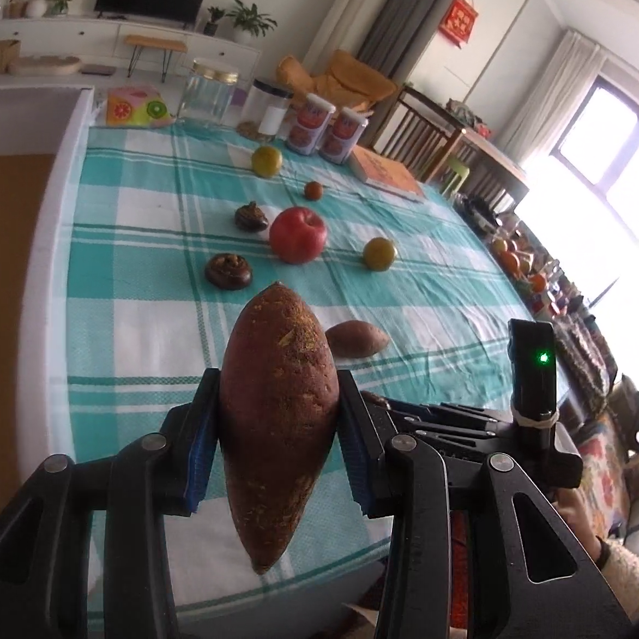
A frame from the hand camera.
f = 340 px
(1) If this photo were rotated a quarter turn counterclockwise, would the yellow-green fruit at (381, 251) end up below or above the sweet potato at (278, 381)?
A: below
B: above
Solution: B
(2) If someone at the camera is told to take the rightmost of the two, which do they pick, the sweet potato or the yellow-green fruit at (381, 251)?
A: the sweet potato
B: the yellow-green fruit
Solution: B
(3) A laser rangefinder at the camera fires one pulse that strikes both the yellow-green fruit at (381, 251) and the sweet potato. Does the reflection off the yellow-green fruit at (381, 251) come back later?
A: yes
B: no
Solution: A
